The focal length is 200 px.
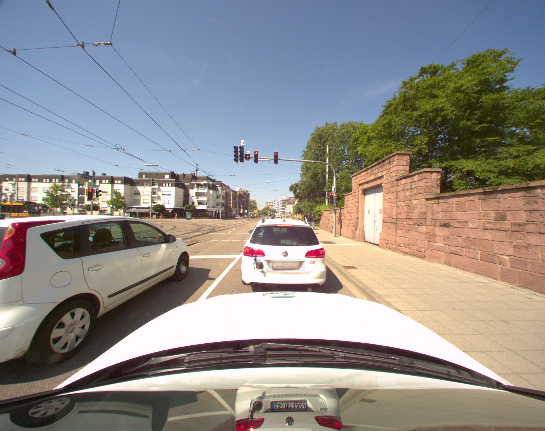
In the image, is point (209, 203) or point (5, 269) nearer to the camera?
point (5, 269)

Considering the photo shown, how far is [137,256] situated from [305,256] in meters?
2.80

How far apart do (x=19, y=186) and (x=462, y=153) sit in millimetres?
102022

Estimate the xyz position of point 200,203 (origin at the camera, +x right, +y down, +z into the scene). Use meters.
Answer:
(-27.82, -4.03, 74.52)

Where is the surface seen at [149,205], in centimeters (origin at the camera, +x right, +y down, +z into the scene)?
(-4029, -263, 6457)

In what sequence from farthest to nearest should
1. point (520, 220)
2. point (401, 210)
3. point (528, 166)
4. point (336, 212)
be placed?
point (336, 212), point (528, 166), point (401, 210), point (520, 220)

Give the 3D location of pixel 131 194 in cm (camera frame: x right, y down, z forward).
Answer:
(-4639, -620, 6523)

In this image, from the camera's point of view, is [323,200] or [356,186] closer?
[356,186]

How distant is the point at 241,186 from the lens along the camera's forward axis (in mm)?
27677

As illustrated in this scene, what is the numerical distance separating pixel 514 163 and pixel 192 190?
242 ft

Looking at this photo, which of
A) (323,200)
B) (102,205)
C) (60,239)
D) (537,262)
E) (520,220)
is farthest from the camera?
(102,205)

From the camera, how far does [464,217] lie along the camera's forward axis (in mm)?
5070

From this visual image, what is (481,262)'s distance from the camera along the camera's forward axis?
15.2 ft

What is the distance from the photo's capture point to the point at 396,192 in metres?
7.91

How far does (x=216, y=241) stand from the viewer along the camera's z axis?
11871 mm

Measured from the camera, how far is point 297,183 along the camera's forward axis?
25.9 meters

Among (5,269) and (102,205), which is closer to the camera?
(5,269)

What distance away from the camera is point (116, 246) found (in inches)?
126

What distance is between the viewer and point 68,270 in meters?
2.23

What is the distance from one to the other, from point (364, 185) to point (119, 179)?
73401 mm

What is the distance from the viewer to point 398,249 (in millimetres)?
7747

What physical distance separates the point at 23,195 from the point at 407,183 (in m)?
97.5

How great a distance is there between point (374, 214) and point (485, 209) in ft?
18.7
